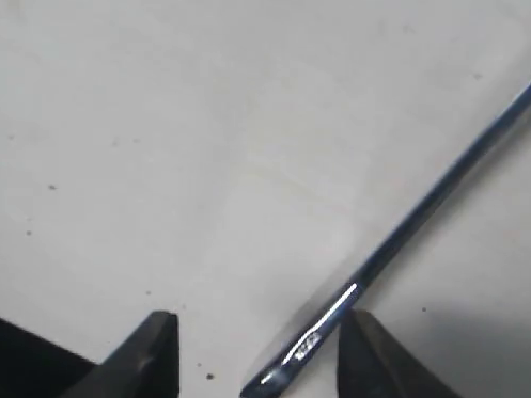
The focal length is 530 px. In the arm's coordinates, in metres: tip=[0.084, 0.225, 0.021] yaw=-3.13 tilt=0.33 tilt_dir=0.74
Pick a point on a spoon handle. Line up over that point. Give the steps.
Spoon handle: at (392, 247)
Where the gripper would land: (287, 265)
Gap right in the picture ≈ 0.026 m
Gap up in the picture ≈ 0.013 m
Picture right, in the arm's axes = (cos(yaw), sin(yaw)) = (cos(-3.13), sin(-3.13)) = (-1.000, -0.012)
Picture up, in the arm's axes = (-sin(yaw), cos(yaw)) = (0.012, -1.000)
Move = gap right × picture right + gap up × picture up = 0.026 × (-1.000, -0.012) + 0.013 × (0.012, -1.000) = (-0.026, -0.013) m
Target = tip + move = (0.084, 0.225) + (-0.026, -0.013) = (0.058, 0.212) m
Distance to move = √((-0.026)² + (-0.013)²) = 0.029 m
Lined up already (within 0.02 m)? 0.029 ≥ 0.02, so no
